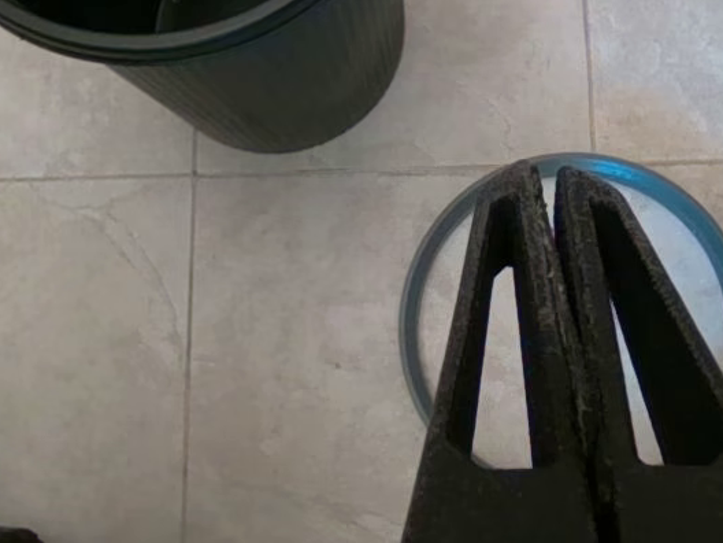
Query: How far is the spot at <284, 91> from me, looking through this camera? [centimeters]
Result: Estimated at 51.3 cm.
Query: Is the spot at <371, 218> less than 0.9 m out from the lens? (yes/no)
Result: yes
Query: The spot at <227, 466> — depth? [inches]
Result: Around 25.9 in.
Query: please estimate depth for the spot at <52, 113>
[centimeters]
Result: I'd estimate 71.5 cm.
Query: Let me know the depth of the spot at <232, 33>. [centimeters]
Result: Estimated at 41.2 cm.
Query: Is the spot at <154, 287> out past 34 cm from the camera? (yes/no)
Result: yes
